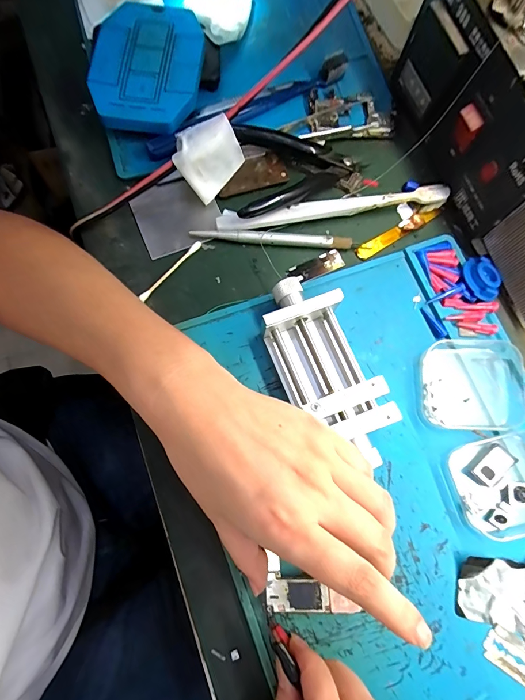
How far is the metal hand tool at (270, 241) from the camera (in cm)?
27.0
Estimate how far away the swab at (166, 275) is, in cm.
26.7
